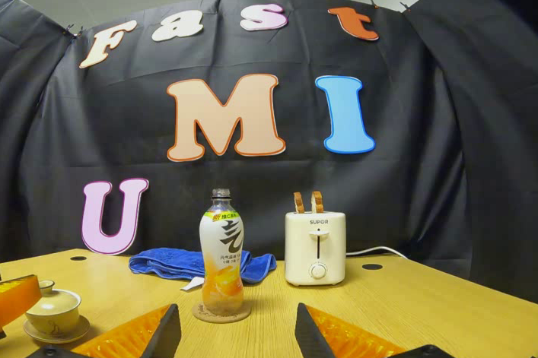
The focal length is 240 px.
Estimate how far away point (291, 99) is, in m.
0.691
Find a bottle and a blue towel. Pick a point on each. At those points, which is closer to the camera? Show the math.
Bottle: at (221, 225), depth ≈ 32.5 cm
Blue towel: at (170, 263), depth ≈ 57.1 cm
Compare the depths: 32.5 < 57.1
Closer: bottle
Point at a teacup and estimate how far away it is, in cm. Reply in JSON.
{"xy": [52, 314], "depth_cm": 18.0}
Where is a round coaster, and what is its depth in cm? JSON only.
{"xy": [201, 312], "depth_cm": 34.7}
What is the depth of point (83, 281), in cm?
46.0
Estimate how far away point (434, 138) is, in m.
0.587
